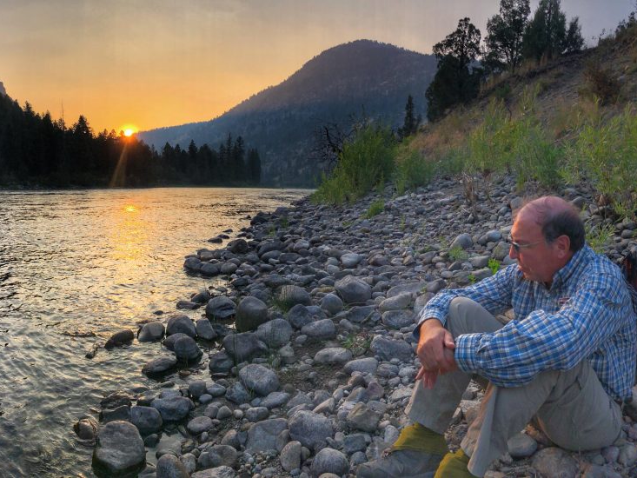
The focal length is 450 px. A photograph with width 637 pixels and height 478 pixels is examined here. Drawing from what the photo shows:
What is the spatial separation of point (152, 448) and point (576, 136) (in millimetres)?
10451

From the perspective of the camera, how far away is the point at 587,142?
6228 millimetres

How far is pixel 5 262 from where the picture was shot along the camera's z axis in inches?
403

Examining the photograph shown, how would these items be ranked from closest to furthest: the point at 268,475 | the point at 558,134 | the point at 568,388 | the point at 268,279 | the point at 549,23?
the point at 568,388
the point at 268,475
the point at 268,279
the point at 558,134
the point at 549,23

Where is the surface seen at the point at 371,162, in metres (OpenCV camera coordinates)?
(1.80, -2.69, 16.10)

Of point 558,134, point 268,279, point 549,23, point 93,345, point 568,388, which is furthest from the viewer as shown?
point 549,23

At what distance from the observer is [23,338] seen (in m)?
5.81

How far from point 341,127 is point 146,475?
19890 mm

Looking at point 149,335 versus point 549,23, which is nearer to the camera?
point 149,335

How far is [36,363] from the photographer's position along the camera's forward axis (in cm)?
510

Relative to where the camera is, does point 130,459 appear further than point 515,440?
Yes

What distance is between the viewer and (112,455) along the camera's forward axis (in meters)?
3.44

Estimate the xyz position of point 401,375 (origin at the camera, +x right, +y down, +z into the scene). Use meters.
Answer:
(0.73, 1.21, 4.11)

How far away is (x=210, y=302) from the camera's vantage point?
7055 mm

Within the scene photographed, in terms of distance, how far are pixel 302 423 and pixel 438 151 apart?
59.6ft

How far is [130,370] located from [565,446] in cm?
429

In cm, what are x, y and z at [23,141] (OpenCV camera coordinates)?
(-5082, -1689, 7328)

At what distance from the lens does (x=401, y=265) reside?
7.45 meters

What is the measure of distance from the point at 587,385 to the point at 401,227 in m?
7.48

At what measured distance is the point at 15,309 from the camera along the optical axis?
6.94m

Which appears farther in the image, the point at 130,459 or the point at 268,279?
the point at 268,279

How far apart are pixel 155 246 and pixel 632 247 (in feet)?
37.5

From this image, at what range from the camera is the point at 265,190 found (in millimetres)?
63738
